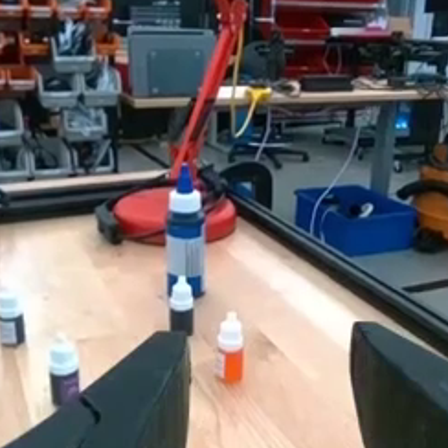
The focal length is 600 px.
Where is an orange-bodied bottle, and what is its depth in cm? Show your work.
Pixel: (230, 357)
Edge pixels: (230, 313), (230, 382)
Size in pixels = 382 − 313 = 69 px
Physical size ≈ 4.9 cm
Depth = focal length × physical size / size in pixels = 600 × 4.9 / 69 = 42.6 cm
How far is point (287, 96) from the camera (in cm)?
252.6
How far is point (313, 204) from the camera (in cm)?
301.5
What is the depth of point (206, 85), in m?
0.708
